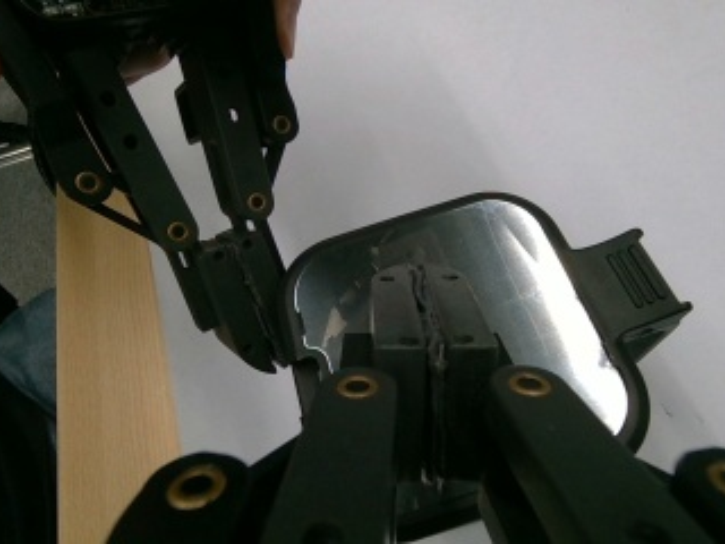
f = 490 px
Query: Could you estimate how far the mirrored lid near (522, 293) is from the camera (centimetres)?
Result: 9.8 cm.
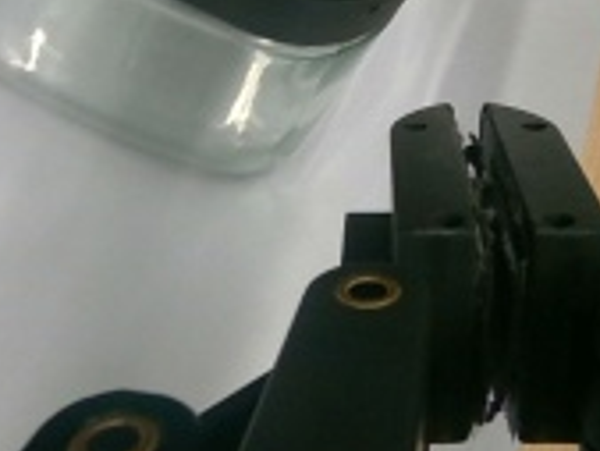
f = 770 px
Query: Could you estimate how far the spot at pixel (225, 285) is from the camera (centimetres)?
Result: 15.8 cm.
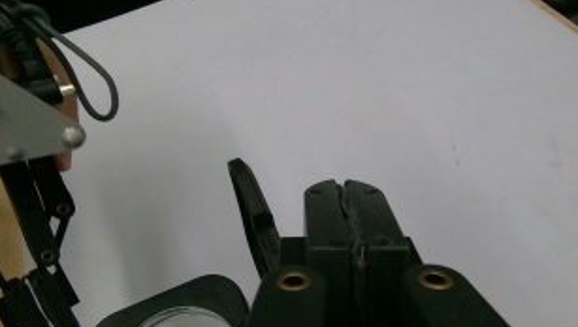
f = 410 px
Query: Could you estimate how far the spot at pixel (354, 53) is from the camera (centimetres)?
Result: 38.6 cm.
